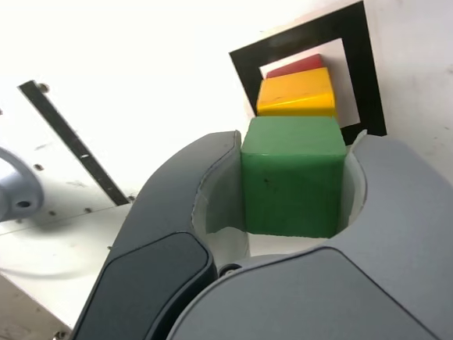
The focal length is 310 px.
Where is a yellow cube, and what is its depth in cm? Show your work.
Position in the image: (304, 92)
Edge pixels: (259, 92), (333, 92)
Span in the image = 333 − 259 = 74 px
Physical span ≈ 4.2 cm
Distance from the camera = focal length × physical span ÷ span in the image = 310 × 4.2 ÷ 74 = 17.6 cm
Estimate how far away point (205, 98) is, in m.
0.252
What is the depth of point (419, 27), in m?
0.201
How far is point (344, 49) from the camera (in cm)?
21.5
